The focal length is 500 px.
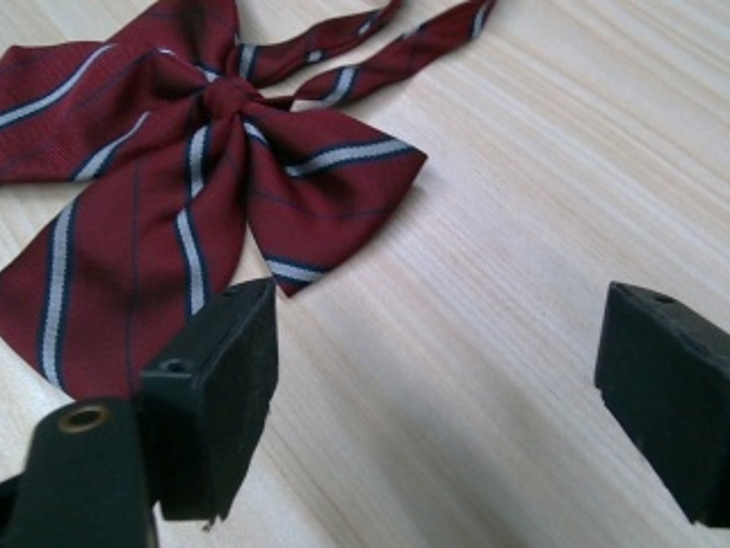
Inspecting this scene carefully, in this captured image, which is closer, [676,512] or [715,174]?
[676,512]

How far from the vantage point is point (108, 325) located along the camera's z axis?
14.7cm

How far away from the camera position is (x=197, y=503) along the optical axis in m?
0.07

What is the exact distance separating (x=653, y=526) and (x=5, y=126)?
0.22 metres

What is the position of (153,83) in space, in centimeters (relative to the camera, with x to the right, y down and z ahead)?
(-7.1, -6.4, 17.0)

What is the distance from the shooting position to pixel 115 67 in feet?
0.56

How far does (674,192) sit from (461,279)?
0.242ft

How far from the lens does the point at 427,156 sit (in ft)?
0.48

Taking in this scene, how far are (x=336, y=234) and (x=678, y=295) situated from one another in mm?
101

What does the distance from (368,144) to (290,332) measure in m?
0.06

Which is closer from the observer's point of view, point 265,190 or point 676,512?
point 676,512

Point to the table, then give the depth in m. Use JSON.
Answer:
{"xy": [612, 147], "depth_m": 0.158}

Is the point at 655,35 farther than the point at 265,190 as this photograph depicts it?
Yes

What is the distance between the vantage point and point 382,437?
0.429ft

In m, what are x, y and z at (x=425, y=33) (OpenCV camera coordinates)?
(0.022, -0.086, 0.176)

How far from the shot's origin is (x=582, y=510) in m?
0.12

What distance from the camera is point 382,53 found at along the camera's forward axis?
0.17 m

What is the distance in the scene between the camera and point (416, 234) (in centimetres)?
15.2
